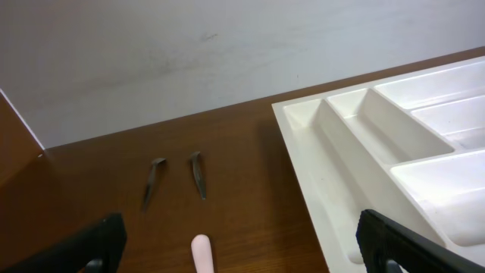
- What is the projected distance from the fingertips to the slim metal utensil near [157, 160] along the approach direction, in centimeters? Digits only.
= 33
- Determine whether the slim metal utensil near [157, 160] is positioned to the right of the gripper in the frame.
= No
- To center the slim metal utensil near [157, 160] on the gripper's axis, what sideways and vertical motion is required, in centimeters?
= left by 17, down by 17
